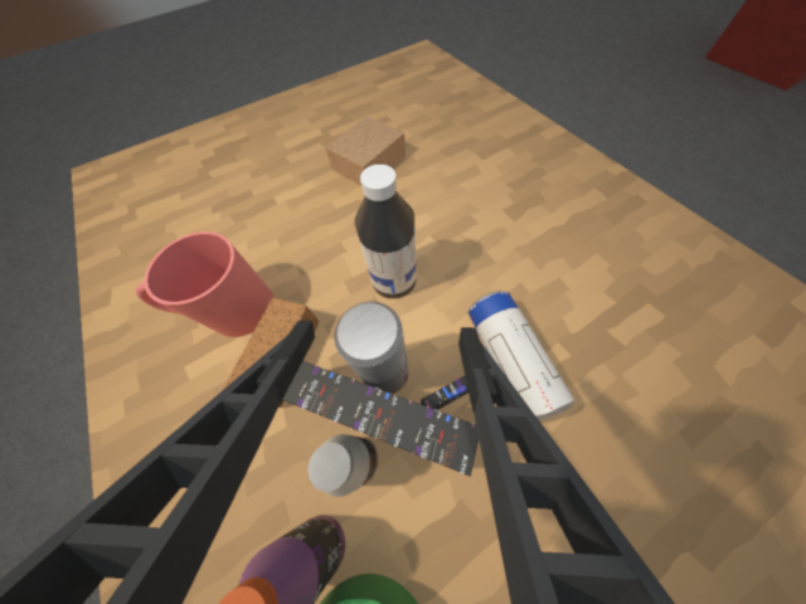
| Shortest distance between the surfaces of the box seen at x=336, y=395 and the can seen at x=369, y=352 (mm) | 5 |
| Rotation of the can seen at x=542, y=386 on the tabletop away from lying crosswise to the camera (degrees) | 71 |
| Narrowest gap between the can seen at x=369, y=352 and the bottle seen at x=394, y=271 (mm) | 70 |
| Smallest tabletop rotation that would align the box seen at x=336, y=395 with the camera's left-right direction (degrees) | 20 |
